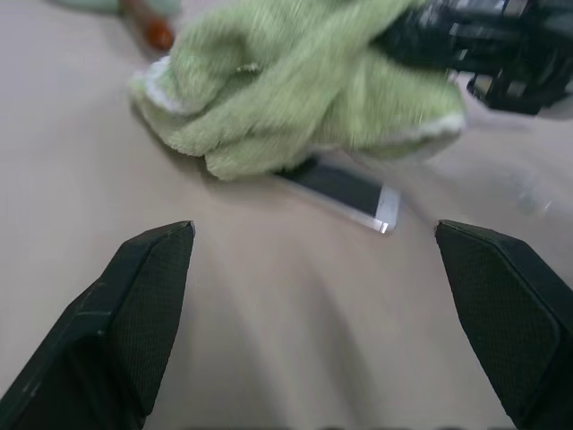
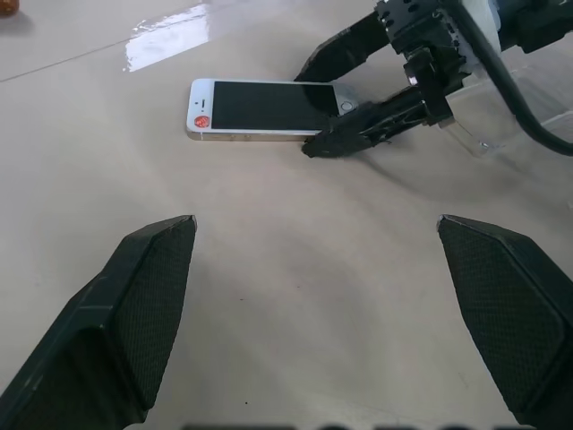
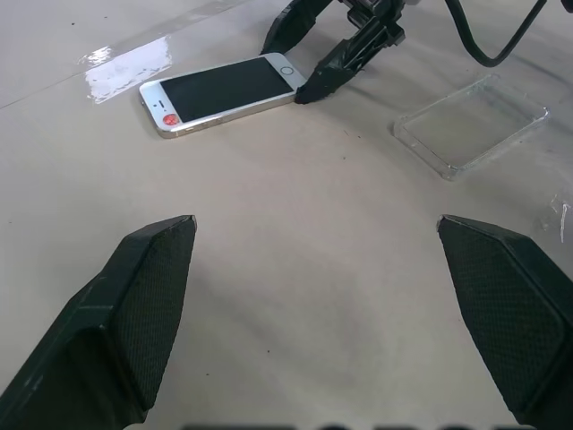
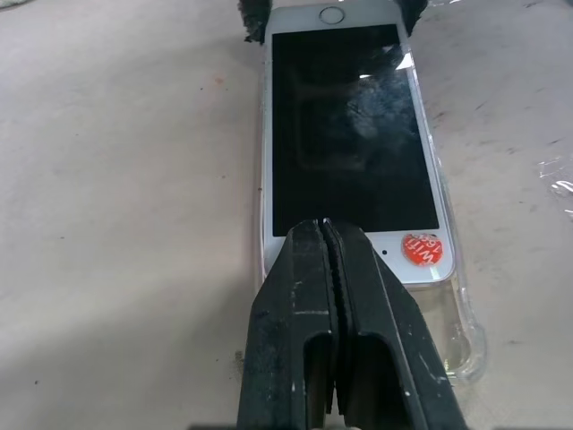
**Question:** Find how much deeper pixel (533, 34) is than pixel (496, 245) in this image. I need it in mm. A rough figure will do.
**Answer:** The camera's distance to pixel (533, 34) is greater than its distance to pixel (496, 245) by 40 millimeters.

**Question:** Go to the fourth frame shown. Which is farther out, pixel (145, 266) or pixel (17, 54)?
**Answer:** Of the pair pixel (145, 266) and pixel (17, 54), the one farther out is pixel (17, 54).

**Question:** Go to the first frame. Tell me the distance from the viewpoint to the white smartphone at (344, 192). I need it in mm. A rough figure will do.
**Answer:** The white smartphone at (344, 192) sits 257 millimeters from the camera.

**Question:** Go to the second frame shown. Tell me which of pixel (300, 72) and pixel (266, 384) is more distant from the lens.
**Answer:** In terms of distance to the camera, between pixel (300, 72) and pixel (266, 384) the larger belongs to pixel (300, 72).

